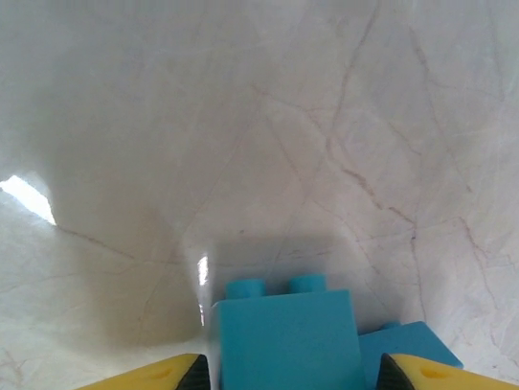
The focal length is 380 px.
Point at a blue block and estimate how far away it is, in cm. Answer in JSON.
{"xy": [293, 378], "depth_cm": 8.1}
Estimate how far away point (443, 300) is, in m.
0.12
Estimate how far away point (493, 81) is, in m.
0.09
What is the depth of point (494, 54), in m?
0.08
